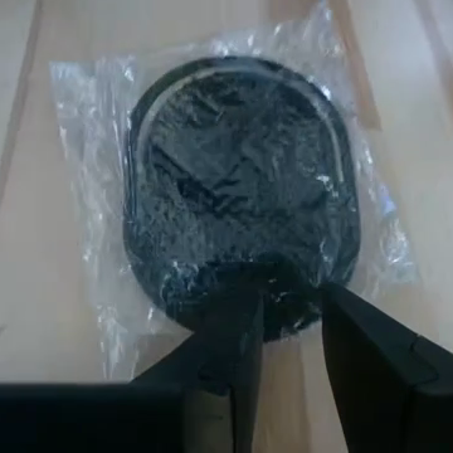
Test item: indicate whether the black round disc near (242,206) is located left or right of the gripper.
left
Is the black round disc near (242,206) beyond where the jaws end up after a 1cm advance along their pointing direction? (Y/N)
Y.
